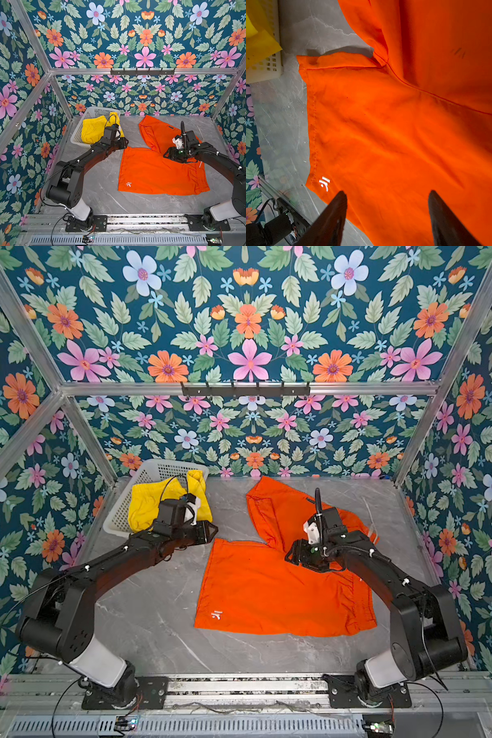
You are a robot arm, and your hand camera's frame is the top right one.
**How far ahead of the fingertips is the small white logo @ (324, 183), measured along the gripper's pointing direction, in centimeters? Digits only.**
15.8

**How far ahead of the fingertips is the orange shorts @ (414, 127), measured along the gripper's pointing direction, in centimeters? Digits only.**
8.0

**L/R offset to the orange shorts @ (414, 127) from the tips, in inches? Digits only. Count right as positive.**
1.4

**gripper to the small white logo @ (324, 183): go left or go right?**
left

